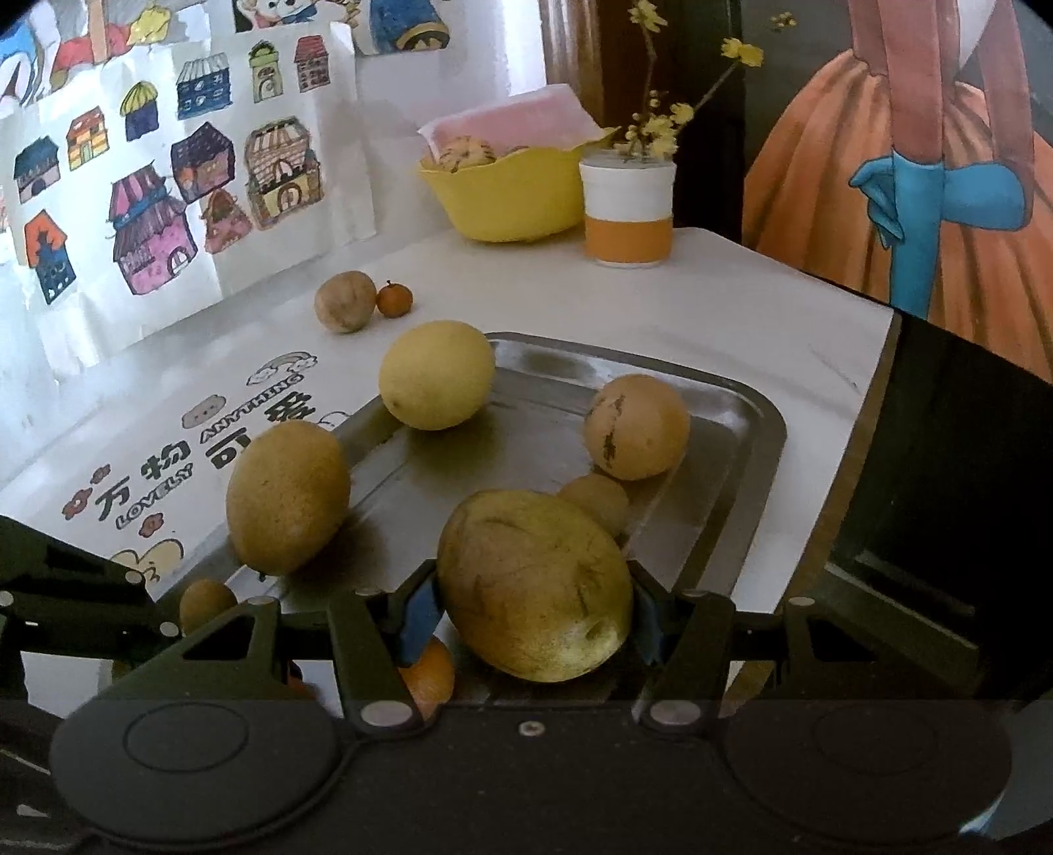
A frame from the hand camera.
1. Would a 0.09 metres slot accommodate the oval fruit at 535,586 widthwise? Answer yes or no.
Yes.
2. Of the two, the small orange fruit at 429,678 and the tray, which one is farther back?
The tray.
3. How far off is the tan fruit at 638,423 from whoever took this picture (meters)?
0.191 metres.
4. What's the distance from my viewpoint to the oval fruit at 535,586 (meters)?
0.104 metres.
